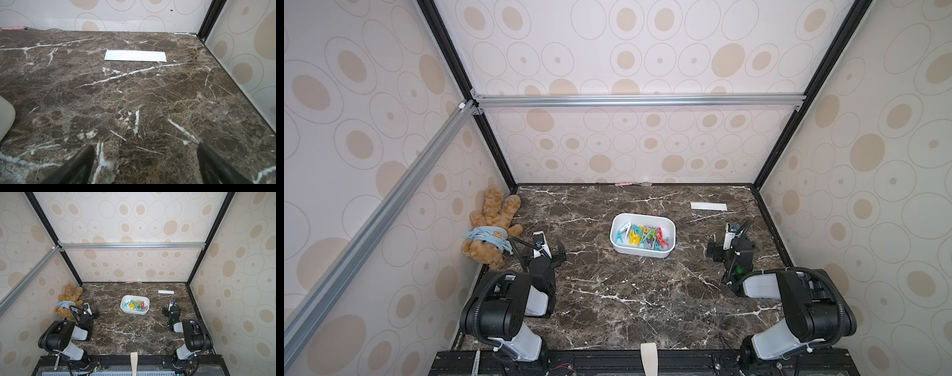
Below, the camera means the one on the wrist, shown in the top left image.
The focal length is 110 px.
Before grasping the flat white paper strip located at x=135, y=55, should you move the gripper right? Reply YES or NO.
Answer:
NO.
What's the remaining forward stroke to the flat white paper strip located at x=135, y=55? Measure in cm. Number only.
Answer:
22.7
